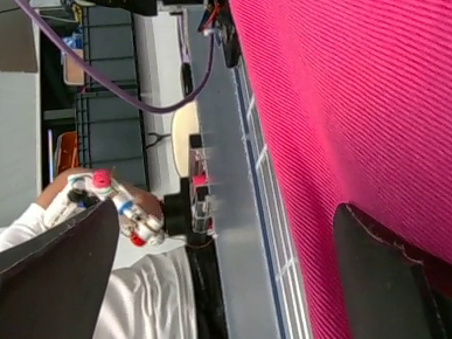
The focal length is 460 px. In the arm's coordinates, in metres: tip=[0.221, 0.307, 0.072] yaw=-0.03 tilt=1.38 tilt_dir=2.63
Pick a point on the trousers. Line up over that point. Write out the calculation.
Trousers: at (432, 49)
Spot straight below the gripper: (339, 200)
Gap right in the picture: about 0.030 m
Gap up in the picture: about 0.057 m
Picture right, in the arm's axes = (cos(yaw), sin(yaw)) = (cos(-0.03), sin(-0.03)) = (1.000, -0.030)
Picture up, in the arm's axes = (-sin(yaw), cos(yaw)) = (0.030, 1.000)
Move = gap right * picture right + gap up * picture up = 0.030 * (1.000, -0.030) + 0.057 * (0.030, 1.000) = (0.032, 0.056) m
Goal = tip + move = (0.221, 0.307) + (0.032, 0.056) = (0.253, 0.363) m
Length of the move = sqrt(0.032^2 + 0.056^2) = 0.064 m
Already lined up (within 0.02 m)? 0.064 >= 0.02, so no
